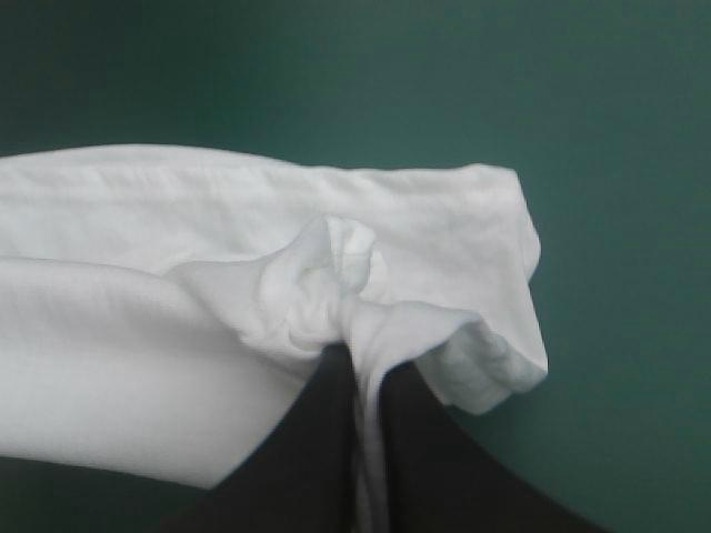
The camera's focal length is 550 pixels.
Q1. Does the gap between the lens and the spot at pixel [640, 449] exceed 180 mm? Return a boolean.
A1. true

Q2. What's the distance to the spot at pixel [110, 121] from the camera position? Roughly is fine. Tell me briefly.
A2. Maybe 295 mm.

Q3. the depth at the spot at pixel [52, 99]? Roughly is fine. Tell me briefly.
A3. Estimated at 300 mm.

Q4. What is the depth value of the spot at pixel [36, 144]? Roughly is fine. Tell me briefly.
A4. Depth: 298 mm.

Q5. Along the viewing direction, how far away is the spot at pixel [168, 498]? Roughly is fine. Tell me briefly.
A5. Looks like 264 mm.

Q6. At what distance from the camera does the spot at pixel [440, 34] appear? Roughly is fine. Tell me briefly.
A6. Roughly 281 mm.

